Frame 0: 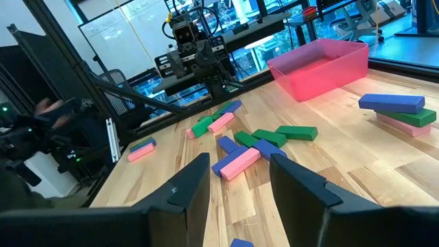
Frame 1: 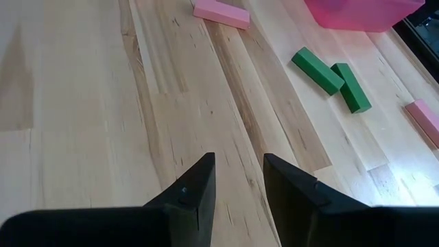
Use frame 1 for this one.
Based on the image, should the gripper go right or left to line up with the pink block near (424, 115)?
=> Right.
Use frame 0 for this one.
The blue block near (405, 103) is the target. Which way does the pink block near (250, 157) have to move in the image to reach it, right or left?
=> Right.
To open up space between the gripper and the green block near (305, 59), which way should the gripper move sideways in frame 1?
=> Left.
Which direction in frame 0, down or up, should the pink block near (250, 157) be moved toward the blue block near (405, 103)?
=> Up.
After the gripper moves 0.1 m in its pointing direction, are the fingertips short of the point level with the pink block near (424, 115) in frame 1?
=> Yep.
